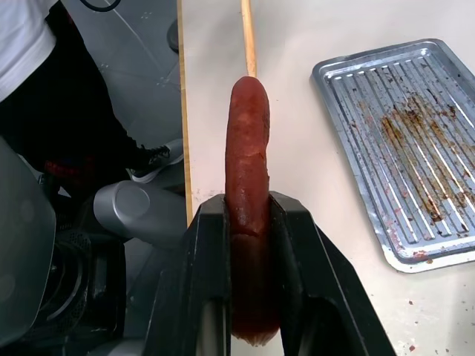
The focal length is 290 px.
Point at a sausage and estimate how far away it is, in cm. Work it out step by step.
Pixel: (254, 324)
Edges: (228, 212), (268, 210)
Size in pixels = sqrt((268 - 228)**2 + (212 - 210)**2) = 40 px
Actual size ~ 1.1 cm
Depth = focal length * actual size / size in pixels = 290 * 1.1 / 40 = 8.0 cm
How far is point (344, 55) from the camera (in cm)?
32.7
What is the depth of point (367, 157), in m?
0.27
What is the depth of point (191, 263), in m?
0.06
